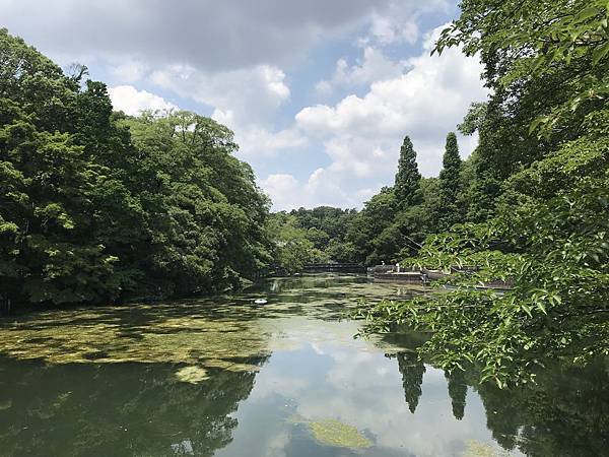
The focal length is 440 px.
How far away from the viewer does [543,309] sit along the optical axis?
2459 millimetres

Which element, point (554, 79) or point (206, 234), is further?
point (206, 234)

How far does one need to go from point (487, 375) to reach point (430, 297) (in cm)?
145

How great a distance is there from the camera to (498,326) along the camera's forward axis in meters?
3.32

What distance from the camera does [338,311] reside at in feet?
72.2

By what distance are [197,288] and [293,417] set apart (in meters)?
21.4

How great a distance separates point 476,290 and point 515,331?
0.62 metres

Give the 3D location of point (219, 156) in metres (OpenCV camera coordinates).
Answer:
(-7.40, -6.25, 38.44)

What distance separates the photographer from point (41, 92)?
2123 cm

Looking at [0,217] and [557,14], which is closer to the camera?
[557,14]

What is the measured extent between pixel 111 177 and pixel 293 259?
3464 cm

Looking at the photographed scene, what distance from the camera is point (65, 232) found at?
21.2 metres

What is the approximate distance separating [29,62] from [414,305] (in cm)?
2452

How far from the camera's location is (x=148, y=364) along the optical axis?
11062 millimetres

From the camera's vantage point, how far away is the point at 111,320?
1747 centimetres

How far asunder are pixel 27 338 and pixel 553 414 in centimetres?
1431

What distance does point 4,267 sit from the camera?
690 inches

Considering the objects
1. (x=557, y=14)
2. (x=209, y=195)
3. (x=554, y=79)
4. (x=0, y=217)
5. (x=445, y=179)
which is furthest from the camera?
(x=445, y=179)

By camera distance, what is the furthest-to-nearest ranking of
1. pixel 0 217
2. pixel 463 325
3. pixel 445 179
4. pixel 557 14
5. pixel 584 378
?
pixel 445 179
pixel 0 217
pixel 584 378
pixel 463 325
pixel 557 14

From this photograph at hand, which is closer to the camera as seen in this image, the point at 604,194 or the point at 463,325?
the point at 604,194

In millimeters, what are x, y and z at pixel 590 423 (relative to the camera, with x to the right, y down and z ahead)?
(4835, 3306, 7445)

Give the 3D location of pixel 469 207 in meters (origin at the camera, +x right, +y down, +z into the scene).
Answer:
(14.42, -1.82, 38.47)

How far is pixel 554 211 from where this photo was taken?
3.30 meters
